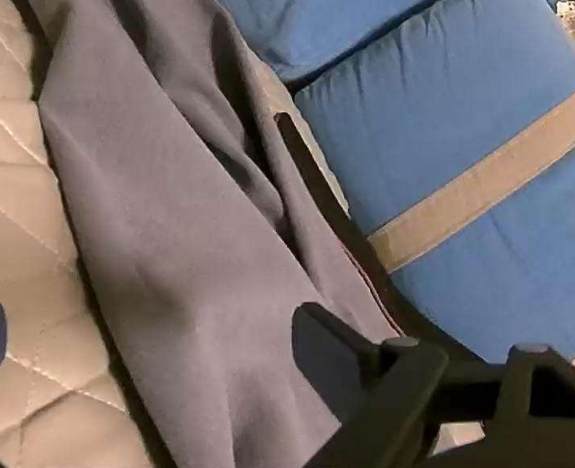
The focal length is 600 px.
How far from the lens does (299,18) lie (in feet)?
1.948

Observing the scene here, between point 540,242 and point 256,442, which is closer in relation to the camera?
point 256,442

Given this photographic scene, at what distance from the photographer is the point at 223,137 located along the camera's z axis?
0.296 m

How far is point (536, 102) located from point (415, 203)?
6.79 inches

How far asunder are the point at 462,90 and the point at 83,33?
1.450 feet

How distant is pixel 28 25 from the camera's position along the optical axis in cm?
24.8

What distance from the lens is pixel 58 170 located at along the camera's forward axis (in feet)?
0.699

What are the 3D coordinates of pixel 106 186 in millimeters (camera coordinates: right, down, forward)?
(-69, -18, 219)

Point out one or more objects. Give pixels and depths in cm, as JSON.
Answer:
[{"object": "long grey fleece garment", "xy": [156, 139], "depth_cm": 24.4}]

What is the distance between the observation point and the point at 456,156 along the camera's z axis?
1.886 feet

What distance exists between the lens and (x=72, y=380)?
0.548ft

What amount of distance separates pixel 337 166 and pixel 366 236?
7.6 cm

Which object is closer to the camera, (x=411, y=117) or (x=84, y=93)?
(x=84, y=93)

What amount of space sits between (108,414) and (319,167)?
1.327ft

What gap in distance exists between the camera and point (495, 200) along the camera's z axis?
0.568m

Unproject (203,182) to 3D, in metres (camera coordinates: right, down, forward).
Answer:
(-0.037, -0.022, 0.257)

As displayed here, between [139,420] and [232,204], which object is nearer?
[139,420]

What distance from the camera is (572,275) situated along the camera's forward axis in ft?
1.826
